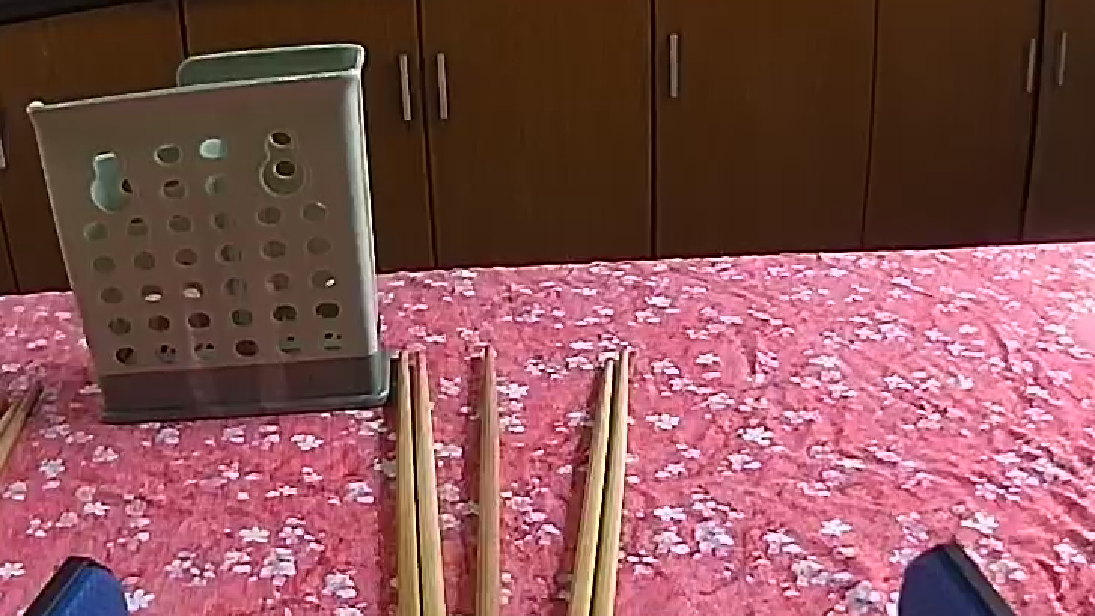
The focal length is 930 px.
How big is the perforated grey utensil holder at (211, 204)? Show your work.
True size ≈ 15.3 cm
Edge pixels: (195, 57), (223, 415)
Size in the image = √((223 - 195)² + (415 - 57)²) = 359 px
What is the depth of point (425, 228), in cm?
154.6
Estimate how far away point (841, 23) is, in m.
1.485
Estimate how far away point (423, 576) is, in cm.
28.1
